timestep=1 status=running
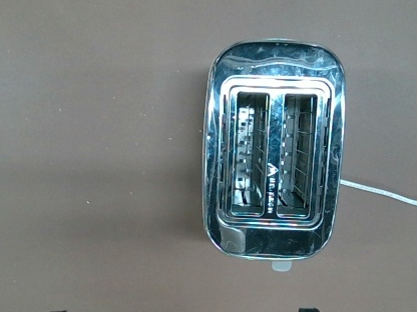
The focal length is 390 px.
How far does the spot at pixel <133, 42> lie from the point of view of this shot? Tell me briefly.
Approximately 0.607 m.
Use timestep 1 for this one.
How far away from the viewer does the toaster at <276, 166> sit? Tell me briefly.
It's 0.438 m away.
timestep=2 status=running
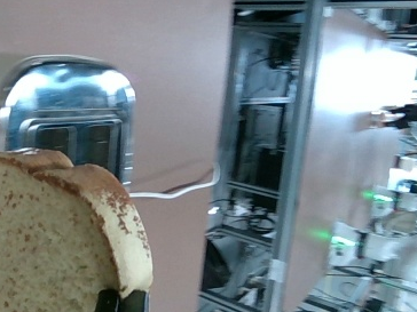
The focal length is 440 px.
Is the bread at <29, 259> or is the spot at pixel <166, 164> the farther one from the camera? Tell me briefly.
That's the spot at pixel <166, 164>.
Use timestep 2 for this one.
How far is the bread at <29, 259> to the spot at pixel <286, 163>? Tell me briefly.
About 1.433 m apart.
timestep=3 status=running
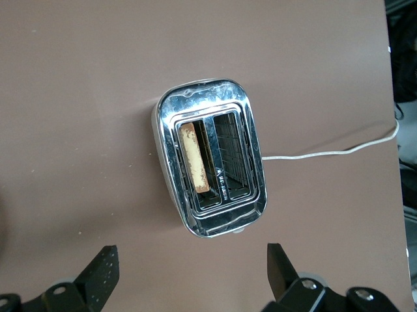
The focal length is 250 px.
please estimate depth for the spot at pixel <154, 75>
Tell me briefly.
0.529 m from the camera.
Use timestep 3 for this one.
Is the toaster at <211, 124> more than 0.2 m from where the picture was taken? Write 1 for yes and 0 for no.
1
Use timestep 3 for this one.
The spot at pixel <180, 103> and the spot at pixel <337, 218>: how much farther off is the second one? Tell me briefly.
Close to 0.329 m.
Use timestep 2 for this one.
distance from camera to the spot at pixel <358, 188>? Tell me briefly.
Close to 2.430 m.
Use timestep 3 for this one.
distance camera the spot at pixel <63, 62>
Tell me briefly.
Looks like 0.481 m.
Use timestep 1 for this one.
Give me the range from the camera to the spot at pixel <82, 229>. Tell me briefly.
Somewhere near 0.637 m.
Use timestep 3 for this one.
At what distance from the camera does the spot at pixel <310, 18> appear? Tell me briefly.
About 0.614 m.
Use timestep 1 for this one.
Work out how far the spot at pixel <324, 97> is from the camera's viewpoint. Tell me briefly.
Approximately 0.425 m.
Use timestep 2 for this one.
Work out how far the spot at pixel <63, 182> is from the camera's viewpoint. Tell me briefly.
It's 0.157 m away.
